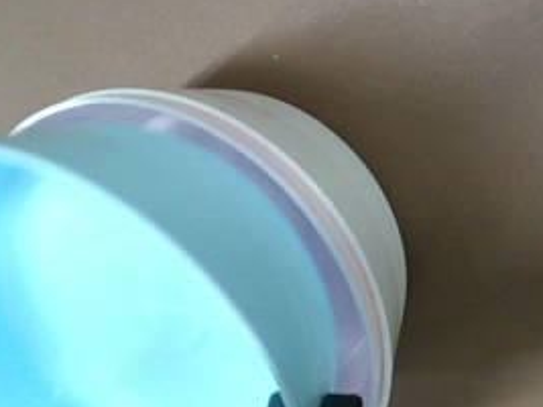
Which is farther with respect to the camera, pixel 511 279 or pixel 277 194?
pixel 511 279

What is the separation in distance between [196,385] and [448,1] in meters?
0.116

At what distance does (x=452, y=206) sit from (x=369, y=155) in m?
0.027

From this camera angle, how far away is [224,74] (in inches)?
8.96

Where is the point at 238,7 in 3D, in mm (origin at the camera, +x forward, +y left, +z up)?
(218, 9, 54)

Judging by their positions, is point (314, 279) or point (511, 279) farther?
point (511, 279)

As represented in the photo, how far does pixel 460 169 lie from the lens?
0.203 m

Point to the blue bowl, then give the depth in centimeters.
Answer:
(62, 334), 21.2 centimeters

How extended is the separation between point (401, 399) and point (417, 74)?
10.0 centimetres

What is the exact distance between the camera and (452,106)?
0.199 metres

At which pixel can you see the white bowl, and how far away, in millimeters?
[304, 163], 180 millimeters

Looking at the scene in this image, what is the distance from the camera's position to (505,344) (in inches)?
8.47

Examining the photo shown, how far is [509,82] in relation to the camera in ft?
0.621

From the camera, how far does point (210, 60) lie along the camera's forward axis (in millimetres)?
229

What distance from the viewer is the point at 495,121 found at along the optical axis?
194 millimetres

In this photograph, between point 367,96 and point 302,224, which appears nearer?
point 302,224

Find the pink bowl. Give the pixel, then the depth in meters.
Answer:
[348,273], 0.175 meters

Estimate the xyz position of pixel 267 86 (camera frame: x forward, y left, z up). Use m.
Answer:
(0.222, 0.001, 0.033)

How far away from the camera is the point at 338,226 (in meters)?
0.175

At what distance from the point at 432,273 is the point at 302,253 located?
0.063m
